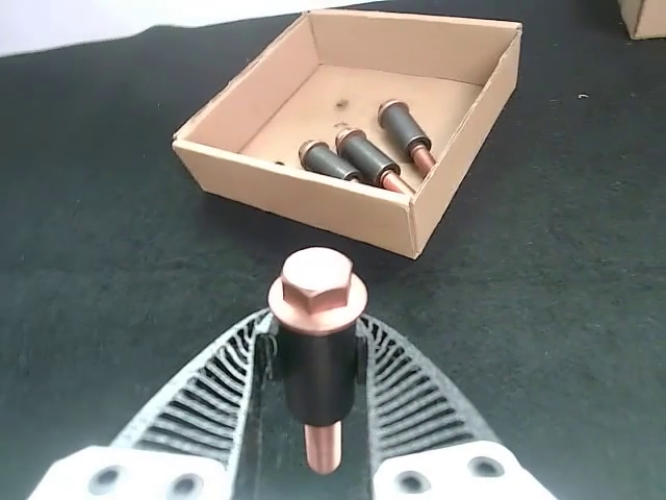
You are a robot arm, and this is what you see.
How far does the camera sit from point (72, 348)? roughly 25.2 cm
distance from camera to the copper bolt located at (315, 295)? roughly 10.1 cm
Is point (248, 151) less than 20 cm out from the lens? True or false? false
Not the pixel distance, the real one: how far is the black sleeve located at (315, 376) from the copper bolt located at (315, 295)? roughly 2.3 cm
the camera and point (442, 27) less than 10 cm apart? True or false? false
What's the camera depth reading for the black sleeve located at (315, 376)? roughly 11.2 cm
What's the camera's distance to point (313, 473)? roughly 18.5 cm
